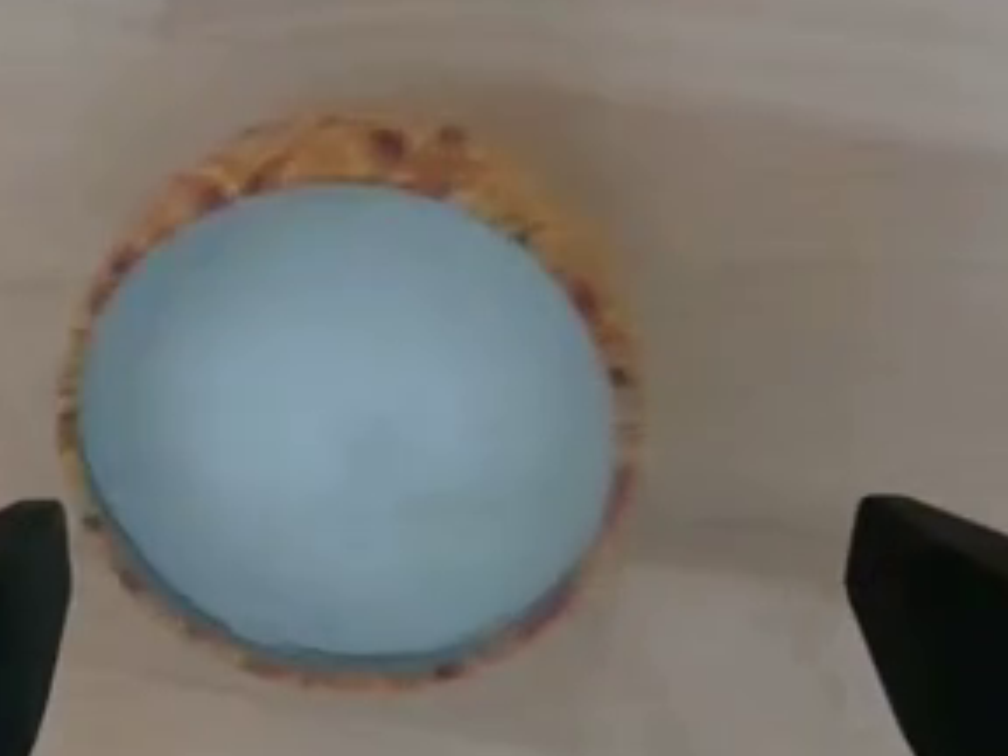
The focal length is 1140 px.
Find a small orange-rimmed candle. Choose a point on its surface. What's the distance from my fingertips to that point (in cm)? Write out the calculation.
Where the fingertips would meet: at (460, 544), depth ~ 10.9 cm
Small orange-rimmed candle: at (351, 414), depth ~ 11.5 cm
Forward = object depth - fingertip depth = 11.5 - 10.9 = 0.6 cm
Right of the fingertips ~ -1.0 cm
Down from the fingertips ~ -1.2 cm
Straight-line distance = sqrt(forward**2 + right**2 + down**2) = sqrt(0.6**2 + (-1.0)**2 + (-1.2)**2) = 1.7 cm
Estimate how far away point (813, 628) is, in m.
0.158
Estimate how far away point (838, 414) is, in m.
0.147
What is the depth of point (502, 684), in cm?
16.6
